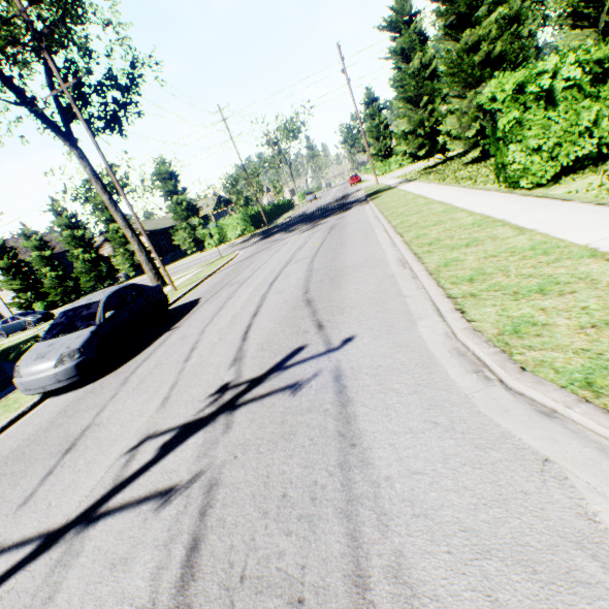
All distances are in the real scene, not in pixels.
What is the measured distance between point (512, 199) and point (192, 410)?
866 centimetres

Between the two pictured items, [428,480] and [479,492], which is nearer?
[479,492]

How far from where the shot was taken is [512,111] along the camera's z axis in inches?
315

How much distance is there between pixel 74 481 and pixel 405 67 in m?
30.0

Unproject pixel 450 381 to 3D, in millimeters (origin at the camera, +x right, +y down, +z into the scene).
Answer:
(1419, 747, 3160)

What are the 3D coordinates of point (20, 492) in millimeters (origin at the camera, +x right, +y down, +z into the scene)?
(-3685, 2446, 4305)

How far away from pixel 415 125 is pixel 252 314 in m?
23.7

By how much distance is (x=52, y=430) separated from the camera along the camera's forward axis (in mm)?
5872

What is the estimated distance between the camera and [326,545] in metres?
2.14

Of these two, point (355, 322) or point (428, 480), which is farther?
point (355, 322)

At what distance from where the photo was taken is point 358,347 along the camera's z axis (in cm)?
449

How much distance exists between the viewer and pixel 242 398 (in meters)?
4.37

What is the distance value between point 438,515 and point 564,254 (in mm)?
4156

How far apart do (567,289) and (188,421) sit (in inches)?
191

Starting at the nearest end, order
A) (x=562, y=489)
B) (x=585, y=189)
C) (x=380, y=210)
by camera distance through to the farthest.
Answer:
(x=562, y=489) < (x=585, y=189) < (x=380, y=210)

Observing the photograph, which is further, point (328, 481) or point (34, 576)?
point (34, 576)

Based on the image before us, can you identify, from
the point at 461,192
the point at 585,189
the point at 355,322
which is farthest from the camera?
the point at 461,192

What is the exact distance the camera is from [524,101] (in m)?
8.13

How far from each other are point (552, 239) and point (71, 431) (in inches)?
327

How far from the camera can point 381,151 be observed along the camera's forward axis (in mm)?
50248

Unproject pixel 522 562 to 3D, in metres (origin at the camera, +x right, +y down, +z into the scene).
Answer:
(1.14, 1.34, 1.67)

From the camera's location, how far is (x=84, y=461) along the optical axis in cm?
441

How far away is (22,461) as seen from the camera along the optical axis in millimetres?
5158
